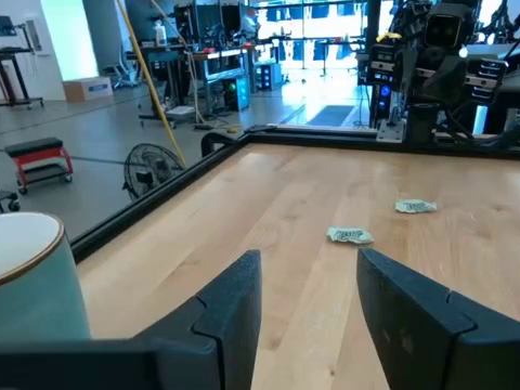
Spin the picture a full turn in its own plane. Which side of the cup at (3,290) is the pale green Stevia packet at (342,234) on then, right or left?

Right.

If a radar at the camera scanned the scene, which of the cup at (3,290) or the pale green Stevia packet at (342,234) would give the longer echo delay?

The pale green Stevia packet.

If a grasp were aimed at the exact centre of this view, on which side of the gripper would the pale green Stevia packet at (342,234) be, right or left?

Right.

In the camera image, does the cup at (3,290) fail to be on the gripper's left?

No.

